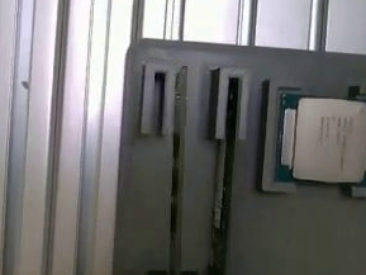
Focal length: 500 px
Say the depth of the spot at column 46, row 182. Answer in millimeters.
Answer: Estimated at 262 mm.
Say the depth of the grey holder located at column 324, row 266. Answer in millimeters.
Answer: Estimated at 274 mm.
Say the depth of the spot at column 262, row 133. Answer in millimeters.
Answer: Estimated at 264 mm.
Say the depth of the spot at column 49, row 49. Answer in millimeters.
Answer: Estimated at 262 mm.
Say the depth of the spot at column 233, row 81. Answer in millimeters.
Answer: Estimated at 245 mm.
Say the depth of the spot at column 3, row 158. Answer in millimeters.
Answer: Estimated at 259 mm.
